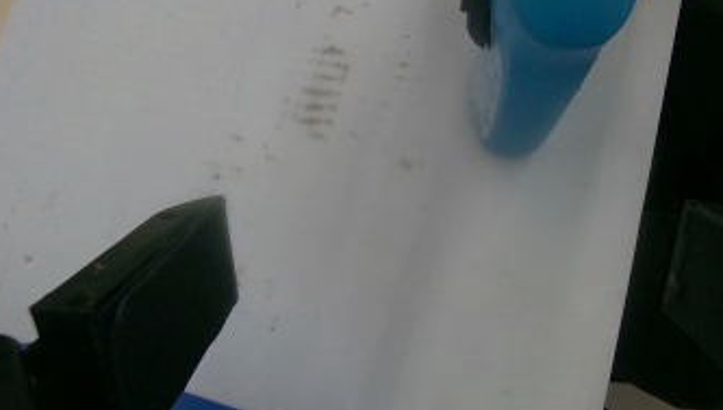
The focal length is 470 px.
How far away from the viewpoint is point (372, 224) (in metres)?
0.32

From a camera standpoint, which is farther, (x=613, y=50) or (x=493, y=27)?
(x=613, y=50)

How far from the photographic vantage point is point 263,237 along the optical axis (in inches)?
13.13

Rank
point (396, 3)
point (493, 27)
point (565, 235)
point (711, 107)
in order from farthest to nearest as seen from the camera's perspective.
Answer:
point (711, 107)
point (396, 3)
point (565, 235)
point (493, 27)

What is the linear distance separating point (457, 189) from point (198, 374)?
21.3 centimetres

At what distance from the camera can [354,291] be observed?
31.8 centimetres

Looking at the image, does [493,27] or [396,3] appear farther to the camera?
[396,3]

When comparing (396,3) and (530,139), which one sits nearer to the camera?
(530,139)

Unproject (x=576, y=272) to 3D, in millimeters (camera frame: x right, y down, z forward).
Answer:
(142, 44, 299)

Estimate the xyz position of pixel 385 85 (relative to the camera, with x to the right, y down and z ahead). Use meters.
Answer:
(0.018, -0.087, 0.340)

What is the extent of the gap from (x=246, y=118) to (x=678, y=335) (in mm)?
379

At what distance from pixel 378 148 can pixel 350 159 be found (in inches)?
0.84

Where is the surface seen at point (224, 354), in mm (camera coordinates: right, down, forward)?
(-91, 100, 323)

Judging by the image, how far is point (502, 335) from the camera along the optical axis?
29.9 cm

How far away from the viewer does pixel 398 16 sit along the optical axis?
0.35 m

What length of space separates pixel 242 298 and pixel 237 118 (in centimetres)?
13.0

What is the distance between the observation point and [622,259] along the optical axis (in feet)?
0.97

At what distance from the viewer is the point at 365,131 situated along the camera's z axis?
0.34 meters

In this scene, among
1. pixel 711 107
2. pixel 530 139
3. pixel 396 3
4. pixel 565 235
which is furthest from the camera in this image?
pixel 711 107

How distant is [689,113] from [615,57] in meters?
0.16

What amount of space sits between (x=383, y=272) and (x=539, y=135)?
134 millimetres

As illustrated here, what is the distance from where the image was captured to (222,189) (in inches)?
13.54

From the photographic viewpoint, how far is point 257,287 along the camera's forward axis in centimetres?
32.8
